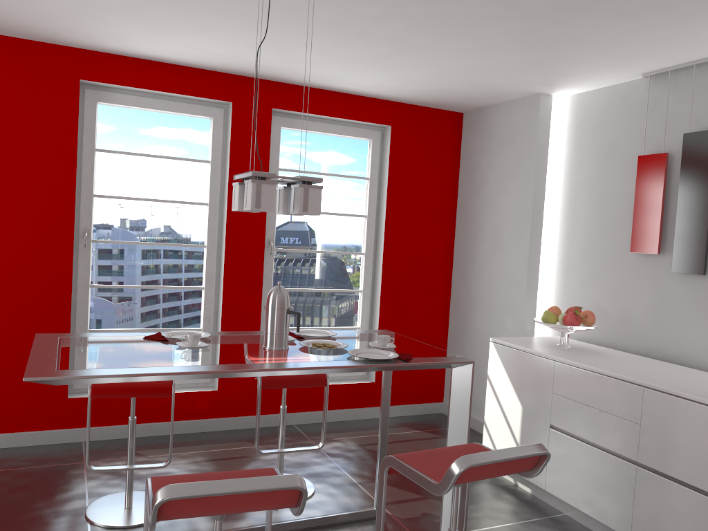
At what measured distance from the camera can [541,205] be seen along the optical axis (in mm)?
4461

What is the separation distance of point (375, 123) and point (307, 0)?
6.67 feet

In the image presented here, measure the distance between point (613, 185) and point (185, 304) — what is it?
309 centimetres

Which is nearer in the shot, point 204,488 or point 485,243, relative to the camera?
point 204,488

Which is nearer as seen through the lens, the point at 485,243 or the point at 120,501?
the point at 120,501

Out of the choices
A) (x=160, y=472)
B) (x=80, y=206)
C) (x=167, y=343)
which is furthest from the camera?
(x=80, y=206)

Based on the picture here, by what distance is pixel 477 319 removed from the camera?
4.97 m

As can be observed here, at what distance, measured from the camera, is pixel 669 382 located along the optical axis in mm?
3005

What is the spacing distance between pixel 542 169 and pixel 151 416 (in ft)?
10.8

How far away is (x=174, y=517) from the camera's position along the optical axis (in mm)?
1589

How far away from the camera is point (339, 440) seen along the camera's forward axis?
176 inches

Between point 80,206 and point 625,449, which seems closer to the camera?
point 625,449

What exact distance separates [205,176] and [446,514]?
292 cm

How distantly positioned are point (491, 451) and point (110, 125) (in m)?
3.46

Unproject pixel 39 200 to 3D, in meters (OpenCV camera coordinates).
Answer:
(-2.02, -0.42, 3.94)

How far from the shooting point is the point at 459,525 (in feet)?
7.91

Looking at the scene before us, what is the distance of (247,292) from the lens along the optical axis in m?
4.56

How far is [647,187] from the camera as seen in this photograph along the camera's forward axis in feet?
12.2

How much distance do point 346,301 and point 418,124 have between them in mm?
1575

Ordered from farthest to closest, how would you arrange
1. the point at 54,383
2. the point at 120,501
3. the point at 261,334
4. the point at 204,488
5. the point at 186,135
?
the point at 186,135
the point at 120,501
the point at 261,334
the point at 54,383
the point at 204,488

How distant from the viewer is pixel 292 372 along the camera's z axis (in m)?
2.31

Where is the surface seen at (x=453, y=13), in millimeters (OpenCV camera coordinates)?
(480, -1218, 2964)

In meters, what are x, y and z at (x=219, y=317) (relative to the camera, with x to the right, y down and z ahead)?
(-1.00, 0.38, 4.54)
